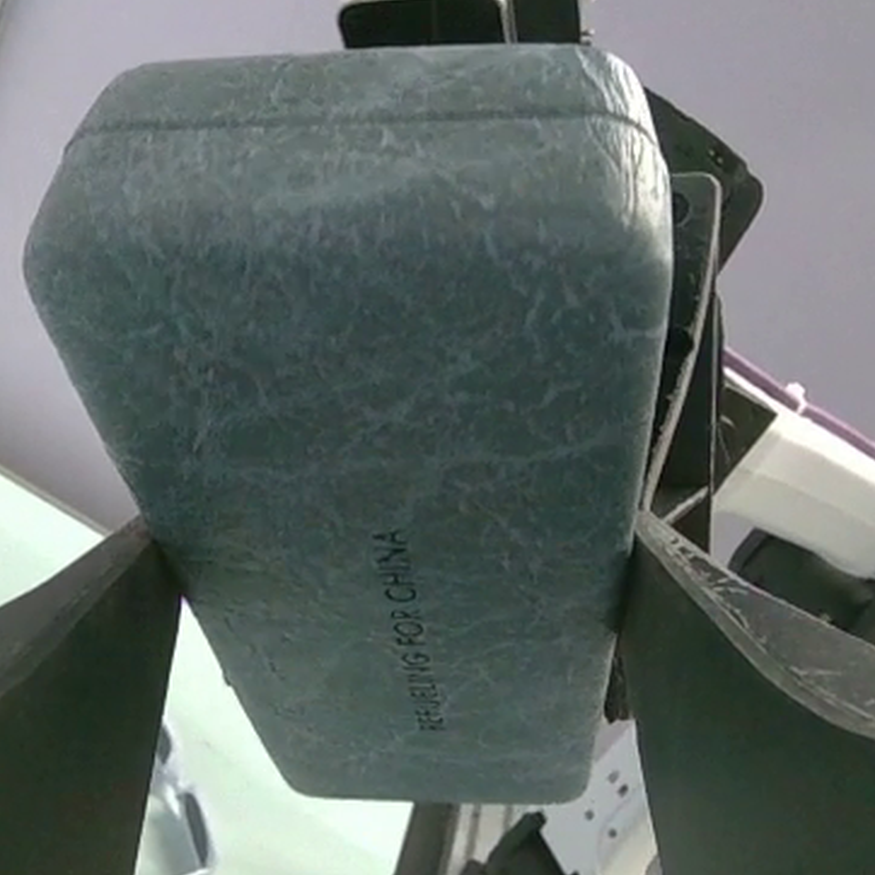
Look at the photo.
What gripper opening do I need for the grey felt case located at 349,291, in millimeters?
66 mm.
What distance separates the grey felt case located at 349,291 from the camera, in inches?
3.8 in.
